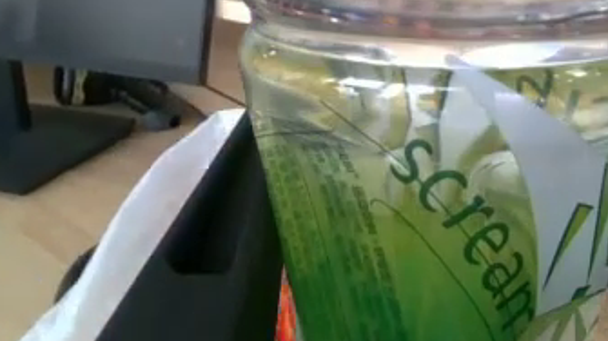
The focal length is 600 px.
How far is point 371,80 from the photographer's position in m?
0.072

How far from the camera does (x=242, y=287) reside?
83 mm

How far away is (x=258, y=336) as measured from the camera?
0.292ft

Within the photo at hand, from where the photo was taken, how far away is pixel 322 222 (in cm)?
8.5

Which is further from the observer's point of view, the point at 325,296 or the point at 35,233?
the point at 35,233

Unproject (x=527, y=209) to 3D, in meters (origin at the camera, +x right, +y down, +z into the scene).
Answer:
(0.029, 0.005, 0.076)

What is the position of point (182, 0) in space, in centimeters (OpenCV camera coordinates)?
(-10.6, -15.1, 53.8)

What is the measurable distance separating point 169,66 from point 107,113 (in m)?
0.221

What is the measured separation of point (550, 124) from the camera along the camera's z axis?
0.231 ft

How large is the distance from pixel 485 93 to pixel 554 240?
0.084ft

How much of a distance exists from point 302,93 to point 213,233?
0.029m

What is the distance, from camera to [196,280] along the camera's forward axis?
8.4 cm

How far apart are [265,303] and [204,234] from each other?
0.014 metres

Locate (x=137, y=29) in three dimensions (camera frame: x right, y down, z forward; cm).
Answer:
(-14.9, -12.8, 55.6)

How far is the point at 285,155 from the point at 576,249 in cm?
4.4

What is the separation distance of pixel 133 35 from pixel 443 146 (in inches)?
20.83

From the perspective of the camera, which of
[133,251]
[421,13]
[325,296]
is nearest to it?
[421,13]

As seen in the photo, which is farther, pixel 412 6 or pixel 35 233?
pixel 35 233

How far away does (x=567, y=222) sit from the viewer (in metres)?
0.079

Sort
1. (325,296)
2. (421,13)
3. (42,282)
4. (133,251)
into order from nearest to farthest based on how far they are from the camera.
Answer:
(421,13)
(325,296)
(133,251)
(42,282)

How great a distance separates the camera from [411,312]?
0.279ft

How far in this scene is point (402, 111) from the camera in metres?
0.072

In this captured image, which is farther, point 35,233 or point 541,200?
point 35,233
